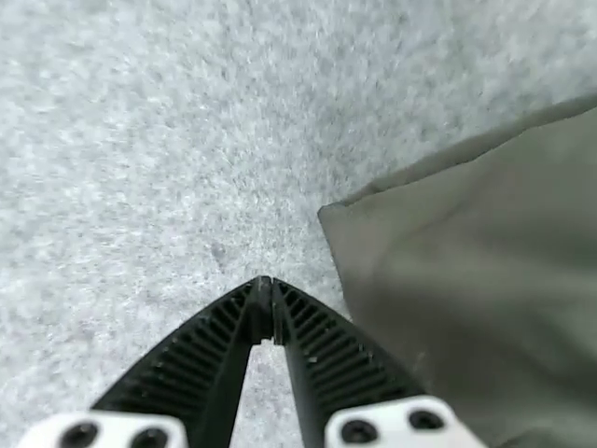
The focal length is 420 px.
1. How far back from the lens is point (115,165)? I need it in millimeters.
About 163 mm
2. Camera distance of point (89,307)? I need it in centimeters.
About 17.4 cm
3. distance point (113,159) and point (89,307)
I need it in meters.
About 0.062 m
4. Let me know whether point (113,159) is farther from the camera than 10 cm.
Yes
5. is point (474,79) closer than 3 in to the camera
No
